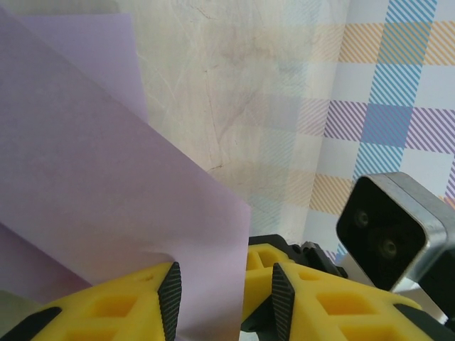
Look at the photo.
[request] How far is the paper at [102, 193] from where the fingertips are?
A. 4.8 centimetres B. 3.3 centimetres C. 2.3 centimetres
[reply] A
